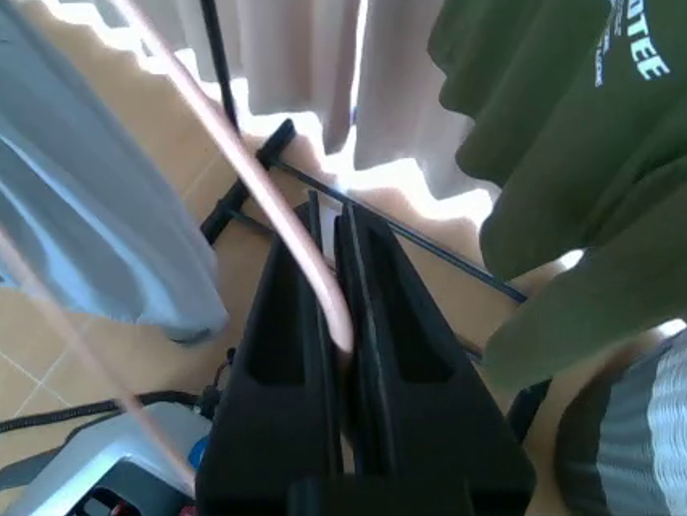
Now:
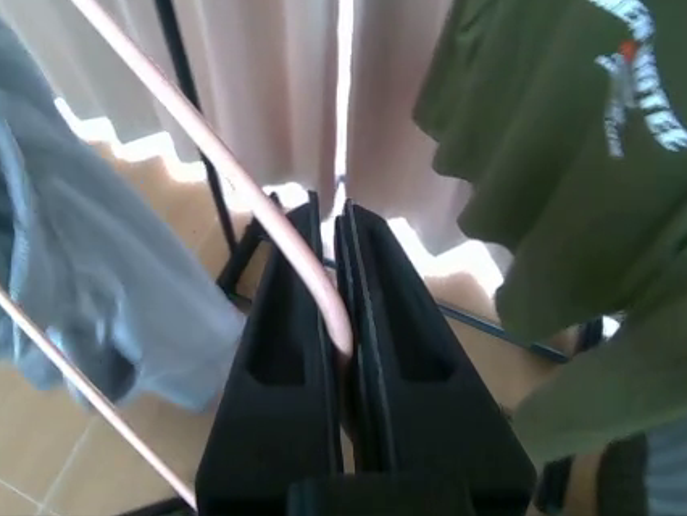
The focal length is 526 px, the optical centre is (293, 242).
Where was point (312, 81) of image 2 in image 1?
[338, 3]
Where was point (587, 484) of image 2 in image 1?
[550, 429]
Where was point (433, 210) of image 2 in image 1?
[439, 150]
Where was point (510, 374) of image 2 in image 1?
[494, 320]
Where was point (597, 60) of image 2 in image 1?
out of view
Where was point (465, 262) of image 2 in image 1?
[466, 208]
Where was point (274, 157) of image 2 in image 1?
[293, 84]
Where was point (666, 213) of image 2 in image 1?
[632, 142]
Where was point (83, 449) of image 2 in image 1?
[83, 337]
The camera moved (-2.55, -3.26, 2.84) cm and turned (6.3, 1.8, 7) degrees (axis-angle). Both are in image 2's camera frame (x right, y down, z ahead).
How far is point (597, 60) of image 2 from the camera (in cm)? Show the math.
Match in image 1: out of view, so can't triangulate
Depth ~ 31.6 cm
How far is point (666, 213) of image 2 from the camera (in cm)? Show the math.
Match in image 1: (632, 142)
Lens distortion: small
With the camera's turn undone = (632, 142) rotated by (-6.3, -1.8, -7) degrees = (593, 164)
Disparity in x = 593 - 666 = -73 px
Pixels from centre = 593 - 293 = 300 px
Depth = (focal length * move right - pixels from centre * move ahead) / disparity = (526 * (-2.55) - 300 * 2.84) / (-73) = (-1341.3 - 852) / (-73) = -2193.3 / (-73) = 30.0 cm
